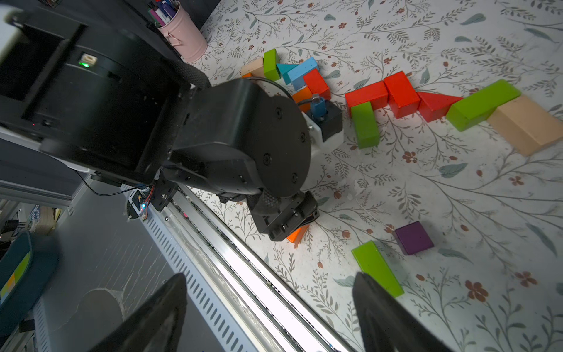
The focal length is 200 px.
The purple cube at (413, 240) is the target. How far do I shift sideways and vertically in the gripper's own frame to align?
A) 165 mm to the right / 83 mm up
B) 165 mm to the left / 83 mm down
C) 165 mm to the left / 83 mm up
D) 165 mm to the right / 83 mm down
D
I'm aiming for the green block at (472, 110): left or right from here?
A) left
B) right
B
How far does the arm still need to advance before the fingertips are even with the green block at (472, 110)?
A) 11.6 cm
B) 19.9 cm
B
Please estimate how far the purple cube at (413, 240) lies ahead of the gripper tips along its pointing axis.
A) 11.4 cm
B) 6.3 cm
A
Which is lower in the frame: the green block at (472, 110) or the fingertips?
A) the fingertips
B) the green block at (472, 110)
A
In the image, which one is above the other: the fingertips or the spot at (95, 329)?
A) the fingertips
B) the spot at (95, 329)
A
